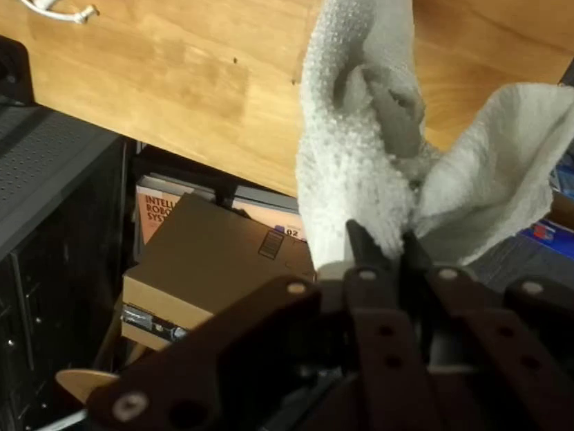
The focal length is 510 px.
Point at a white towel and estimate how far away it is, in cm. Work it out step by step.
Pixel: (465, 194)
Edges: (301, 83), (549, 205)
Apparent size = √((549 − 301)² + (205 − 83)²) = 276 px
True size ≈ 9.5 cm
Distance from the camera = focal length × true size / apparent size = 510 × 9.5 / 276 = 17.6 cm
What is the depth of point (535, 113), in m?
0.176
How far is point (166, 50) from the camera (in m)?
0.550
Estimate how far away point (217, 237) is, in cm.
106.3
